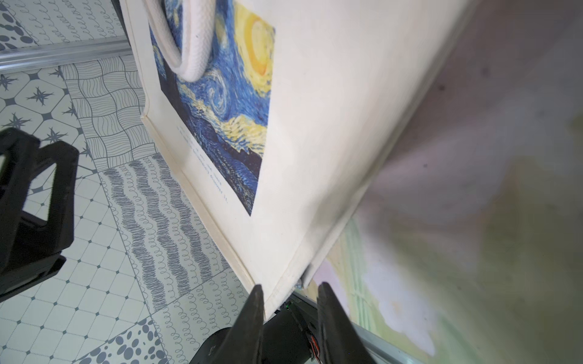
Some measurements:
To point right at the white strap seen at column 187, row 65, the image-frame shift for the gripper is up.
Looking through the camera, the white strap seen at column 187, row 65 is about fourteen centimetres away.
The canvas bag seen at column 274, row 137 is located seven centimetres from the end effector's fingertips.
